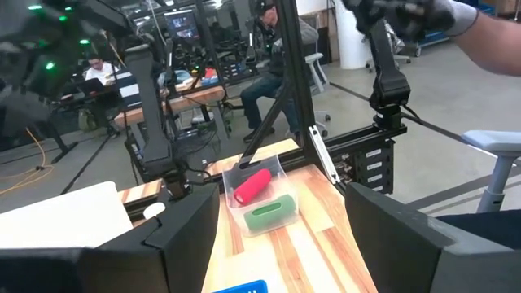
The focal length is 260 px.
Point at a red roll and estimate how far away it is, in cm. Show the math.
Pixel: (250, 188)
Opposite edges: (236, 201), (269, 171)
Size in the image = √((269 - 236)² + (201 - 171)²) = 45 px
True size ≈ 11.0 cm
Depth = focal length · true size / size in the image = 260 · 11.0 / 45 = 63.6 cm
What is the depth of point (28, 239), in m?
0.388
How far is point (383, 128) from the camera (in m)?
0.759
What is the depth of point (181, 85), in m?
1.969
